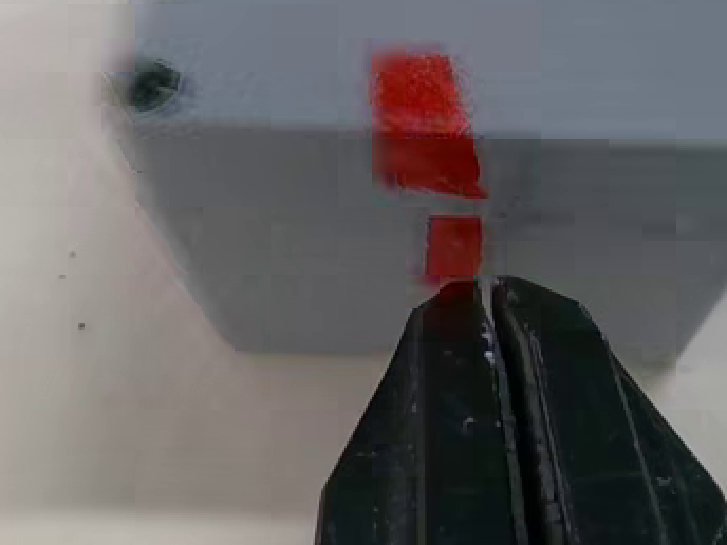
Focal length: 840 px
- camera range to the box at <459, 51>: 0.082 meters.
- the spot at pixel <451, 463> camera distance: 0.064 meters.
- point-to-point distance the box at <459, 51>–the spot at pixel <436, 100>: 0.007 meters.
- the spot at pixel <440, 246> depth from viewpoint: 0.096 meters.
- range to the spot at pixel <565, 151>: 0.078 meters.
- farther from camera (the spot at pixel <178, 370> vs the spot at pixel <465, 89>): The spot at pixel <178, 370>.
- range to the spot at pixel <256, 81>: 0.081 meters.
